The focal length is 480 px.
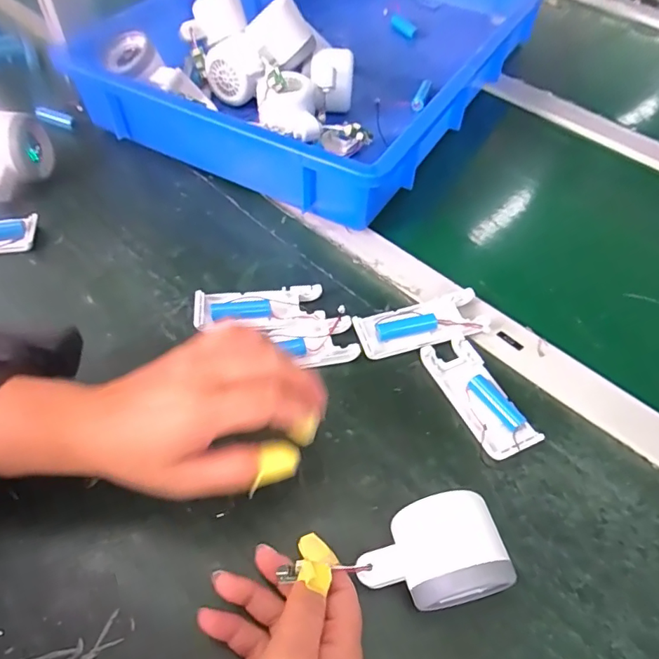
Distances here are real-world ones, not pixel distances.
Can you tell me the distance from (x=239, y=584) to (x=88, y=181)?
0.43 meters

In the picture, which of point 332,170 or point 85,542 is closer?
point 85,542

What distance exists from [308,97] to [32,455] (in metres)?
0.42

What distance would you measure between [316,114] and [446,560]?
456 millimetres

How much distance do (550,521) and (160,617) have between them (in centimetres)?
25.9

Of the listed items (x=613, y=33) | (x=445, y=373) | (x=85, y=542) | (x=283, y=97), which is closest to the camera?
(x=85, y=542)

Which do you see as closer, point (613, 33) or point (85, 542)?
point (85, 542)

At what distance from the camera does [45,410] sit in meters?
0.26

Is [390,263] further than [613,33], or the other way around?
[613,33]

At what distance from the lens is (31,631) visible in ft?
0.84

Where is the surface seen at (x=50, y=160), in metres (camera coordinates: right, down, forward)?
(-0.282, -0.165, 0.514)

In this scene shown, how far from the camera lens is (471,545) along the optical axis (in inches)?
9.97

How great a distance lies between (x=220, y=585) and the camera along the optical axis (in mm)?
250

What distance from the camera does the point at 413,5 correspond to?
30.33 inches

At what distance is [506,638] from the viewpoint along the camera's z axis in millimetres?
264

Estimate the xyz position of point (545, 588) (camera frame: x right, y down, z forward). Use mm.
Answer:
(136, 163, 283)

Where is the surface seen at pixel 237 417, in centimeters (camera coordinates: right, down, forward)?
(-5.0, 4.9, 25.6)

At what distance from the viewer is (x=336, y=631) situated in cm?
22.4

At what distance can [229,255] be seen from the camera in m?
0.45

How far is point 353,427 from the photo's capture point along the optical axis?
0.35m

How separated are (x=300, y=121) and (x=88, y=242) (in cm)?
23.7

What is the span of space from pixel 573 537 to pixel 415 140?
1.097 ft

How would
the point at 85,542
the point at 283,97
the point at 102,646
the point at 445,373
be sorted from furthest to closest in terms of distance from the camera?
the point at 283,97
the point at 445,373
the point at 85,542
the point at 102,646
